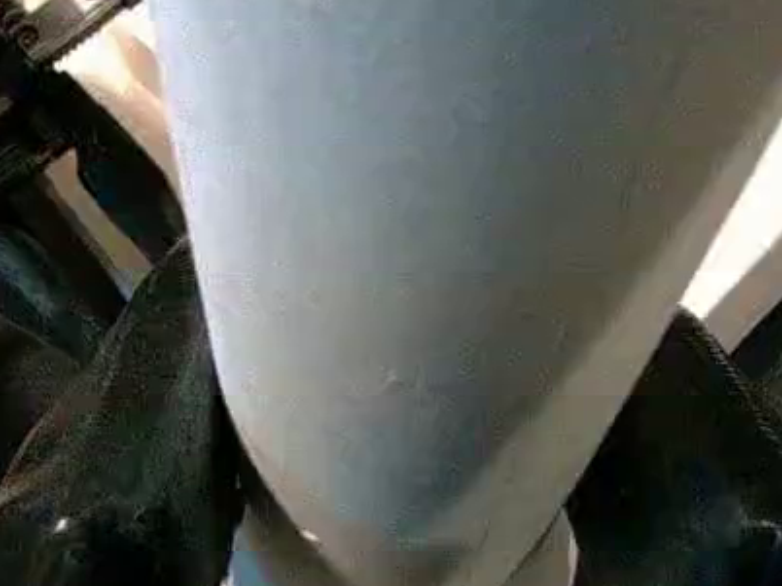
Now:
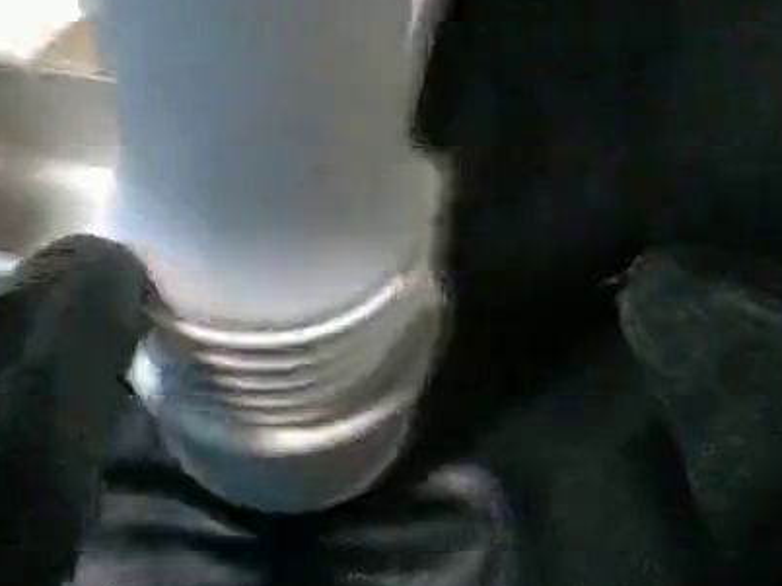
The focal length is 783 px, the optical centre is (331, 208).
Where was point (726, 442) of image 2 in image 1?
on the gripper
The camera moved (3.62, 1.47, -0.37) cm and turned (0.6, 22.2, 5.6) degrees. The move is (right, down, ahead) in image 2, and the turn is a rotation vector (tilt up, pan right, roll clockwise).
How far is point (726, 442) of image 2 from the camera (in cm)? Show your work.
In image 1: it moves with the camera, so can't triangulate
Depth ≈ 8.6 cm
